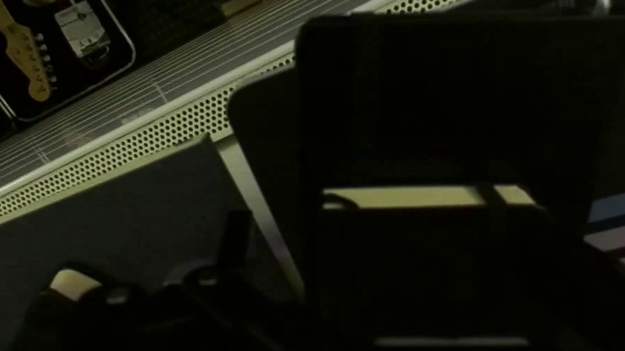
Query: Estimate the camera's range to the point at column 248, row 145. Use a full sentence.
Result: From the lens, the point at column 248, row 145 is about 17.3 cm away.
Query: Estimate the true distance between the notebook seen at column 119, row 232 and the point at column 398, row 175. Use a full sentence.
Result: Going straight from the notebook seen at column 119, row 232 to the point at column 398, row 175 covers 10.6 cm.
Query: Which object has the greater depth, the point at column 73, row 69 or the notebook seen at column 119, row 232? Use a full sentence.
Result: Ranking the point at column 73, row 69 and the notebook seen at column 119, row 232 by depth, the farther comes out as the point at column 73, row 69.
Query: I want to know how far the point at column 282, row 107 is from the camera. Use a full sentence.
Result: In camera coordinates, the point at column 282, row 107 has a depth of 16.6 cm.
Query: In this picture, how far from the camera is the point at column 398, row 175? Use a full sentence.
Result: The distance between the lens and the point at column 398, row 175 is 15.8 cm.
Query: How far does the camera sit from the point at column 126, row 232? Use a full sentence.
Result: The depth of the point at column 126, row 232 is 19.0 cm.
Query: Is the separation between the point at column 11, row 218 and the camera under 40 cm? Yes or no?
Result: Yes.
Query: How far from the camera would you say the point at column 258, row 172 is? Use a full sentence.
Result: Looking through the camera, the point at column 258, row 172 is about 17.7 cm away.
